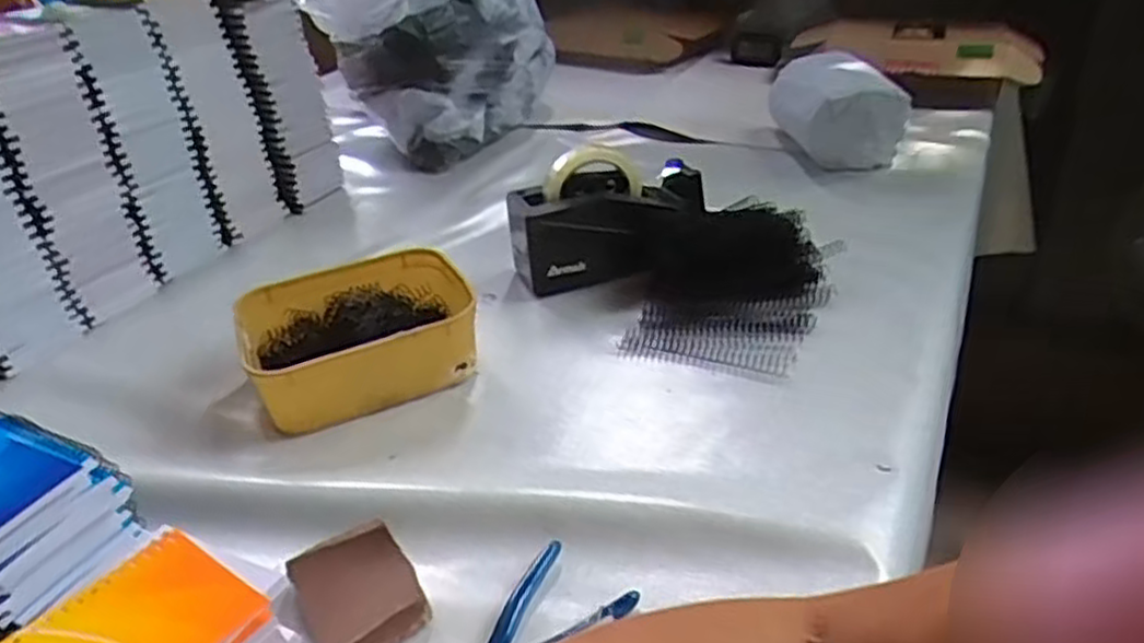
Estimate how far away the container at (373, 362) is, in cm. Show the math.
Opposite edges: (242, 367), (476, 300)
Physical size ≈ 21.7 cm
Apparent size = √((476 − 242)² + (367 − 300)²) = 243 px
Focal length ≈ 800 px
Distance from the camera = focal length × physical size ÷ apparent size = 800 × 21.7 ÷ 243 = 71.4 cm
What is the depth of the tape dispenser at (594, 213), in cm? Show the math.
Opposite edges: (507, 209), (705, 209)
Physical size ≈ 20.4 cm
Apparent size = 705 − 507 = 198 px
Distance from the camera = focal length × physical size ÷ apparent size = 800 × 20.4 ÷ 198 = 82.4 cm
